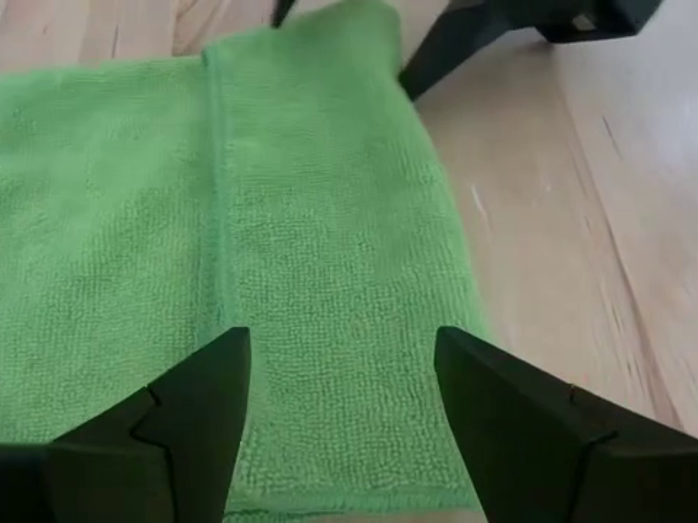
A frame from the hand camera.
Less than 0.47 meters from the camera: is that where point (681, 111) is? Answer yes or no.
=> Yes
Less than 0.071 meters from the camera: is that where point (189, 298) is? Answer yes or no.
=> No
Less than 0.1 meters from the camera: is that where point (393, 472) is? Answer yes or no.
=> No
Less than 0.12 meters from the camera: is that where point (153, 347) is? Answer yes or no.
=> No
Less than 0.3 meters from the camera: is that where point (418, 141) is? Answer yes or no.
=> Yes
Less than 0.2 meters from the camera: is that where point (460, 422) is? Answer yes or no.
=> Yes
